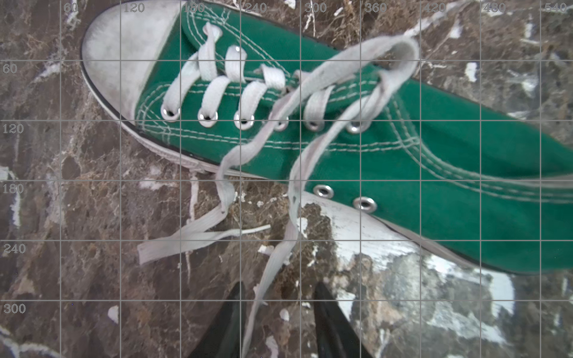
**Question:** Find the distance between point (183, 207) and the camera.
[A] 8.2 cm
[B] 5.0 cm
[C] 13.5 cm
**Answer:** [C]

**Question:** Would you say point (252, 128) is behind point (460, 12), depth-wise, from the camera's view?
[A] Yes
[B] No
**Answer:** [B]

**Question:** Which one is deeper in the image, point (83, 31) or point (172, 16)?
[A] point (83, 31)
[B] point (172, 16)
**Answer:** [A]

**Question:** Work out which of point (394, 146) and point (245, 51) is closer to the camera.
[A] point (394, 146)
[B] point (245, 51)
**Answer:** [A]

